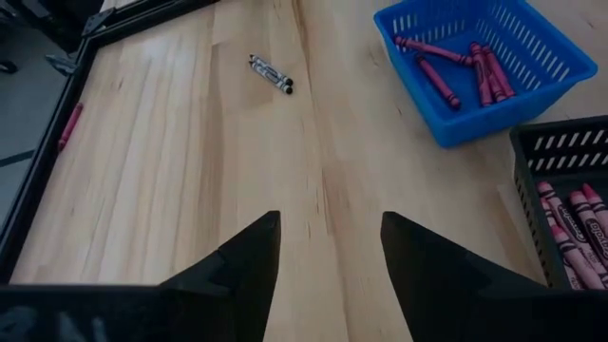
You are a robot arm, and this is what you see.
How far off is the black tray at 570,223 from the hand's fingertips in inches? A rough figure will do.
8

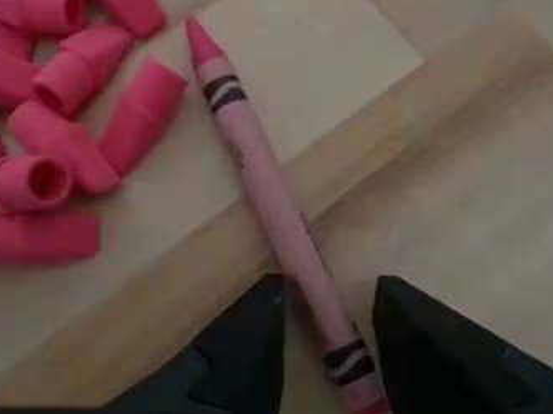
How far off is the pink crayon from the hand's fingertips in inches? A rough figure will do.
1

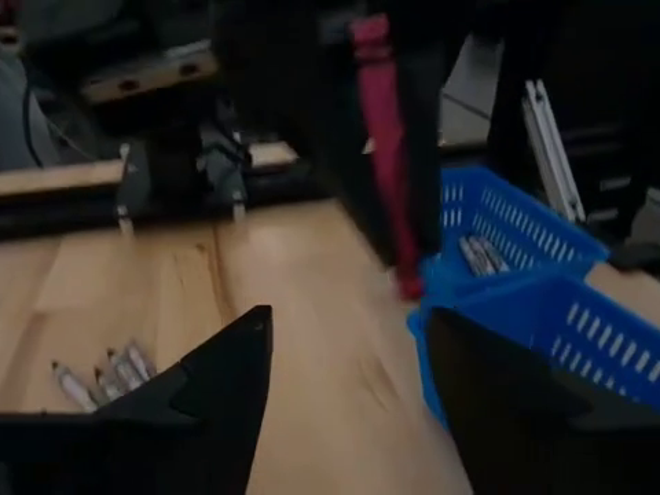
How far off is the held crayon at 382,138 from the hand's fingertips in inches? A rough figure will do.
2

